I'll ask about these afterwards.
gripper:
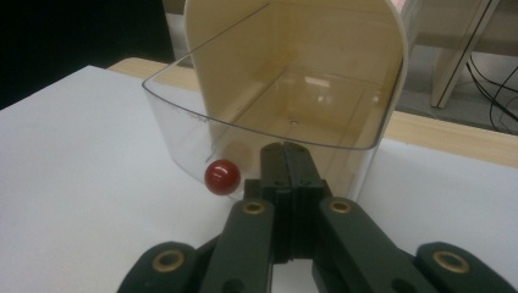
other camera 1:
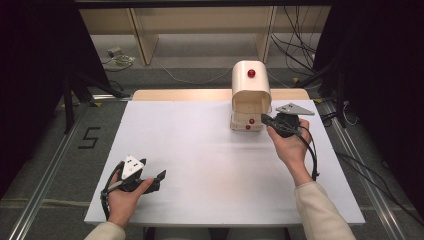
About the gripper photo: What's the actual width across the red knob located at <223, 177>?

1.9 cm

